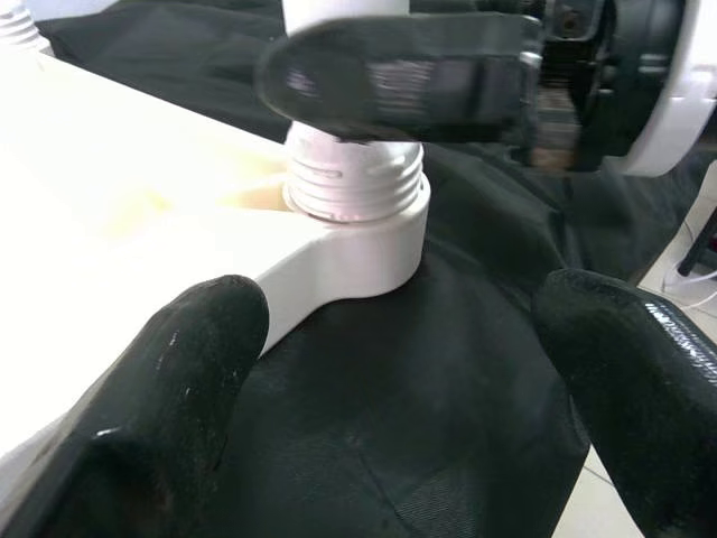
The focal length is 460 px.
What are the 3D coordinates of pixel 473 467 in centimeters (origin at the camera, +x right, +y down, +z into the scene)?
(3.0, 5.3, 12.1)

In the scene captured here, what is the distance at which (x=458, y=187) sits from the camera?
213 millimetres

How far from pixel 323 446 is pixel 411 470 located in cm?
2.6

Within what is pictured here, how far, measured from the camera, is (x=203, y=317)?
0.245 ft

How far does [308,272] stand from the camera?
153mm

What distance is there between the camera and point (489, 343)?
151 millimetres

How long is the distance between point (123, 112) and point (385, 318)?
0.586 ft

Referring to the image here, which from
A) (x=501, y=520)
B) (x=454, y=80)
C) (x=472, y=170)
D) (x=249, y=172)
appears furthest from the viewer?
(x=472, y=170)

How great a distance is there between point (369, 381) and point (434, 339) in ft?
0.091

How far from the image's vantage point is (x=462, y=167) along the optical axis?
0.731ft

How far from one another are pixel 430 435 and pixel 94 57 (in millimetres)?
372

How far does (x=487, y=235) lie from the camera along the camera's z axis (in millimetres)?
194

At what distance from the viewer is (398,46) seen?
8.5 cm

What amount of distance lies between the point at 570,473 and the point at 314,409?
0.075 meters

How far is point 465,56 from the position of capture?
8.4 centimetres

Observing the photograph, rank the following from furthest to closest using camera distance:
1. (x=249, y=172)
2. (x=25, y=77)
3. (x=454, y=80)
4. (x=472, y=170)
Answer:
(x=25, y=77) > (x=472, y=170) > (x=249, y=172) > (x=454, y=80)

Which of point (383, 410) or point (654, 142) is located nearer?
point (654, 142)

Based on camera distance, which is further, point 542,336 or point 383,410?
point 383,410

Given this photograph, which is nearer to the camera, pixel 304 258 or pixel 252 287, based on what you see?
pixel 252 287

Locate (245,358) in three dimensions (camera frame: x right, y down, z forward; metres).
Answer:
(-0.023, 0.017, 0.088)

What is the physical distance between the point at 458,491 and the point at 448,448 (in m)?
0.011

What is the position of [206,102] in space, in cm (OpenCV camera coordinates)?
(-9.8, -10.6, 28.0)

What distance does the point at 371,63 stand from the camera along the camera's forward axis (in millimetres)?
87
